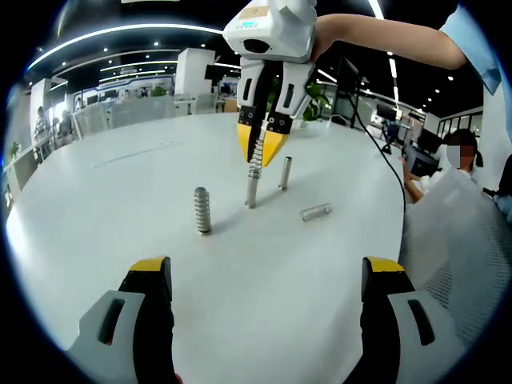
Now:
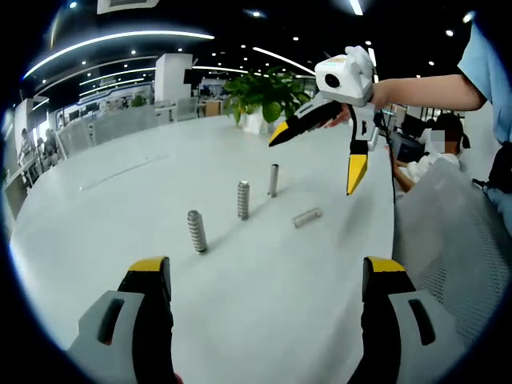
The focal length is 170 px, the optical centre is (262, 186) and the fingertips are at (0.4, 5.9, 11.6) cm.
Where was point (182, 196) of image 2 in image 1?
[190, 180]
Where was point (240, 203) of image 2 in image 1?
[249, 191]
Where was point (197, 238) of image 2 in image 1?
[201, 216]
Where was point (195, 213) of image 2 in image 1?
[203, 190]
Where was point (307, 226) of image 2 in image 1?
[315, 221]
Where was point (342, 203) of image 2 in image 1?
[351, 203]
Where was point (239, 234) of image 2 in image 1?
[245, 221]
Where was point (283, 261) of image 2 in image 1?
[287, 252]
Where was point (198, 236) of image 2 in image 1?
[202, 214]
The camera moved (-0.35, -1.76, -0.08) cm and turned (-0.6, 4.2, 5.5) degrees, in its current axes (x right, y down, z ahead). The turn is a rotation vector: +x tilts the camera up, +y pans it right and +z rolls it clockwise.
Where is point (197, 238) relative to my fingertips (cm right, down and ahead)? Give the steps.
Match in image 1: (201, 216)
Lens distortion: too large to triangulate
Estimated depth ~ 16.8 cm
Right of the camera ~ -7.1 cm
Down from the camera ~ 5.6 cm
From the fingertips = (right, down, depth) - fingertips = (-7.1, 5.6, 16.8) - (0.4, 5.9, 11.6) = (-7.5, -0.3, 5.2) cm
If I closed now, would that point be between the fingertips? no
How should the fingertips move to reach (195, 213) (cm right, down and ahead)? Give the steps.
Match in image 1: (203, 190)
Lens distortion: small
Without the rotation = (203, 190) rotated by (0.6, -4.2, -5.5) degrees = (189, 195)
Shift in y = 195 - 213 = -18 px
Pixels from centre = 195 - 186 = 9 px
Depth = (focal length * move down - pixels from centre * move ahead) / shift = (170 * (-1.76) - 9 * (-0.08)) / (-18) = (-299.2 - (-0.72)) / (-18) = -298.48 / (-18) = 16.6 cm
Right of the camera ~ -7.1 cm
Down from the camera ~ 2.8 cm
From the fingertips = (right, down, depth) - fingertips = (-7.1, 2.8, 16.6) - (0.4, 5.9, 11.6) = (-7.5, -3.1, 5.0) cm
If I closed now, would that point be between the fingertips? no
